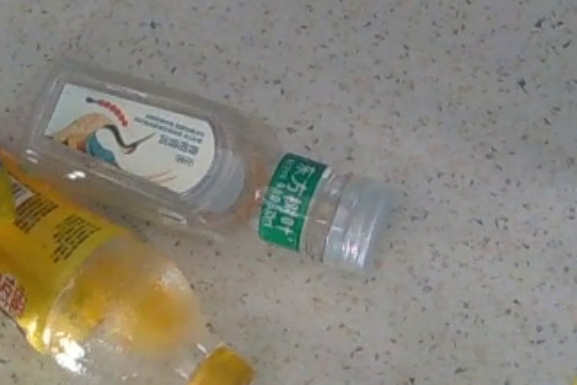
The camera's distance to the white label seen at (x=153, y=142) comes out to 29cm.
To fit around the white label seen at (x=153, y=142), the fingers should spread 3cm.
